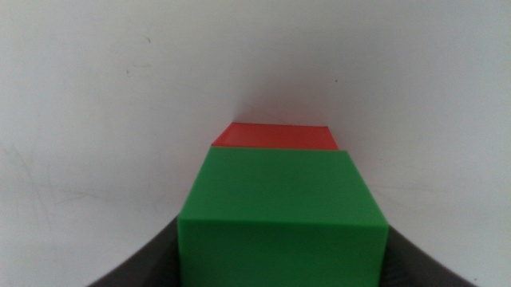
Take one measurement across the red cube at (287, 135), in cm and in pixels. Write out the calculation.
Actual span ≈ 5.2 cm
Edge pixels: (221, 134), (333, 137)
Span in pixels = √((333 - 221)² + (137 - 134)²) = 112 px
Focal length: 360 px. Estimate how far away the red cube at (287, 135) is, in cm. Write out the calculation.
Distance from the camera = focal length × actual span / span in pixels = 360 × 5.2 / 112 = 16.7 cm
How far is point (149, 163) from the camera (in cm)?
19.3
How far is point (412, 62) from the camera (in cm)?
16.8
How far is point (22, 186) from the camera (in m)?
0.200
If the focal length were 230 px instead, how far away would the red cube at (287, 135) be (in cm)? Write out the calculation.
Distance from the camera = focal length × actual span / span in pixels = 230 × 5.2 / 112 = 10.7 cm
